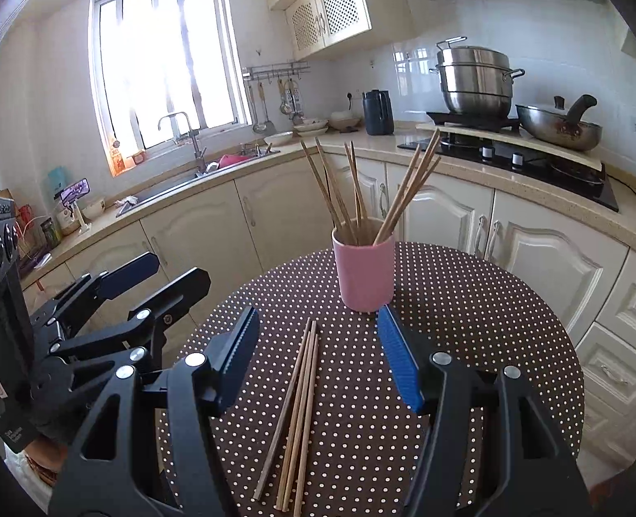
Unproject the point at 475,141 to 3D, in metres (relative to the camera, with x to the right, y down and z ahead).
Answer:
(0.530, -0.384, 0.657)

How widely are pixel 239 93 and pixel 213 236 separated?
3.269 ft

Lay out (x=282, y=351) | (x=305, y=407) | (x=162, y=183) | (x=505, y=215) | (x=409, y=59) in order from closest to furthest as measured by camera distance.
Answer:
(x=305, y=407), (x=282, y=351), (x=505, y=215), (x=409, y=59), (x=162, y=183)

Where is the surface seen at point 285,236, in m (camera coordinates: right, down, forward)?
(-0.155, -0.106, 1.187)

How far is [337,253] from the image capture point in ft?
1.085

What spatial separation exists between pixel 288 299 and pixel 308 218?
0.815 metres

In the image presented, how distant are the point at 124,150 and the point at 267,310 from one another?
1.502 m

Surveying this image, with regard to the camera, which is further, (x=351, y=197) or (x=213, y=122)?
(x=213, y=122)

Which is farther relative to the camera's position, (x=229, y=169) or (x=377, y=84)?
(x=377, y=84)

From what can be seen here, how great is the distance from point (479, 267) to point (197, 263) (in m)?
1.032

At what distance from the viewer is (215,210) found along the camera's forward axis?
0.968 meters

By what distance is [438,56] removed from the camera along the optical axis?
0.572 metres

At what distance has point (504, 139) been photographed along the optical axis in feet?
1.684

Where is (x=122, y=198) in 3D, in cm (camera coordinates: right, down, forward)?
(-115.8, -34.0, 112.7)

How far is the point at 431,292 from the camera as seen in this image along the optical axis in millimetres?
380

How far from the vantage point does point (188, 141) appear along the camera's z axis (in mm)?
1266

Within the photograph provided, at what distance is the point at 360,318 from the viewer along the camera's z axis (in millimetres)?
372

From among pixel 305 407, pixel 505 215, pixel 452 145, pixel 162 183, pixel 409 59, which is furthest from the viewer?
pixel 162 183

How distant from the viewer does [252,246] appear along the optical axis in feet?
3.683

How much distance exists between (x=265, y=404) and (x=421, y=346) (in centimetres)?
27.0

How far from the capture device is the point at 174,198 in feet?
2.812

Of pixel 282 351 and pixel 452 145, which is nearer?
pixel 282 351

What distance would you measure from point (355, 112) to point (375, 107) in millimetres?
558
